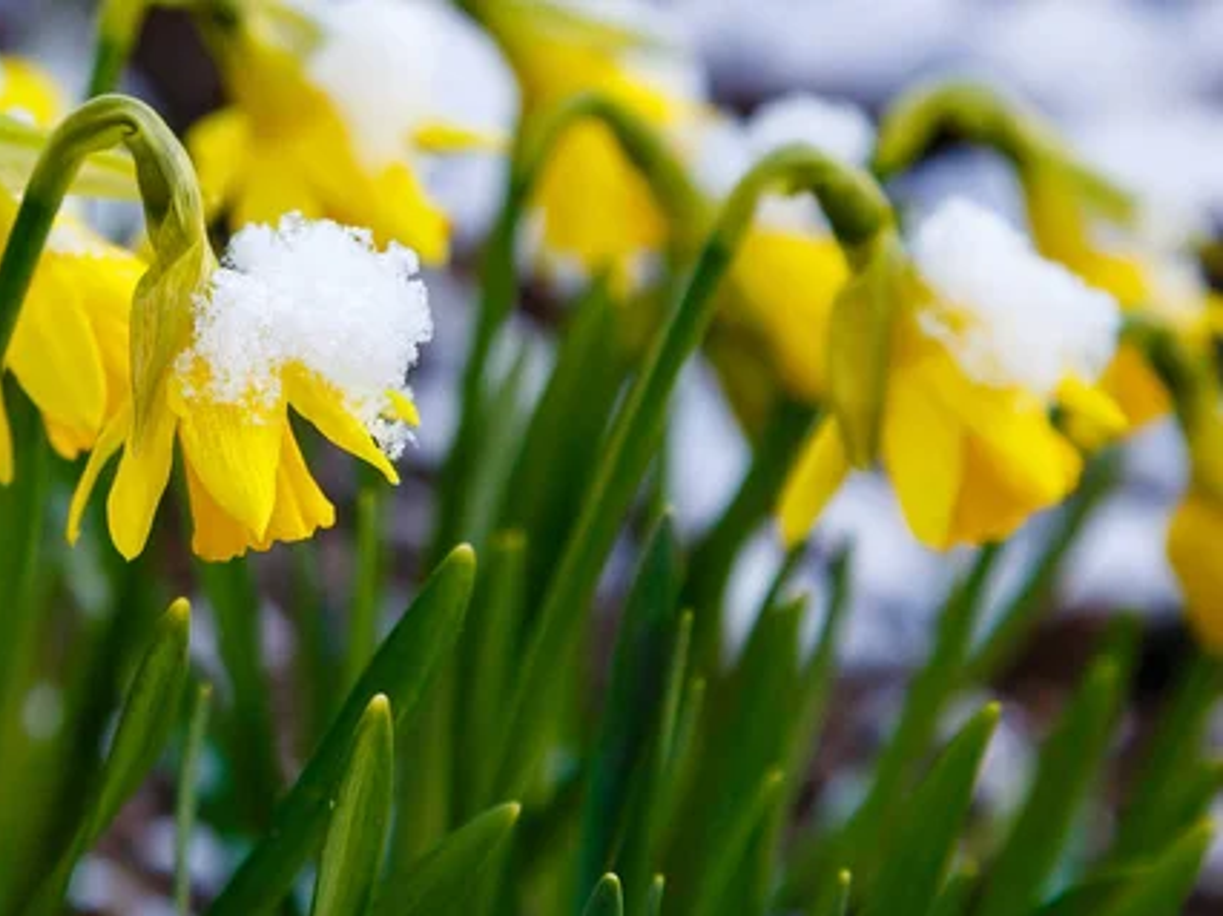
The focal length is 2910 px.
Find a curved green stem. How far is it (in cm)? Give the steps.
Position in the image: (650, 423)
Opposite edges: (495, 791), (816, 153)
Size in pixels = sqrt((816 - 495)**2 + (791 - 153)**2) = 714 px
True size ~ 12.4 cm
Depth = focal length * true size / size in pixels = 2910 * 12.4 / 714 = 50.5 cm
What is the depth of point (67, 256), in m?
0.465
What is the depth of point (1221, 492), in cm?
61.5
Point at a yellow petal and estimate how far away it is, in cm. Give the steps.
Position in the image: (58, 348)
Opposite edges: (44, 259), (73, 432)
Size in pixels = sqrt((73 - 44)**2 + (432 - 259)**2) = 175 px
True size ~ 2.8 cm
Depth = focal length * true size / size in pixels = 2910 * 2.8 / 175 = 46.6 cm
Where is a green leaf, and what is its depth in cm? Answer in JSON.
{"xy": [122, 762], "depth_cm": 45.7}
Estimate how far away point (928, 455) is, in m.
0.516
